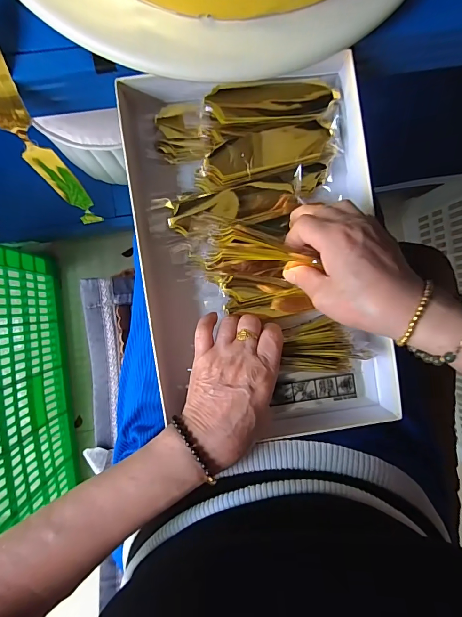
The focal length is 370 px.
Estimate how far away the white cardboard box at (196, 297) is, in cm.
34.6
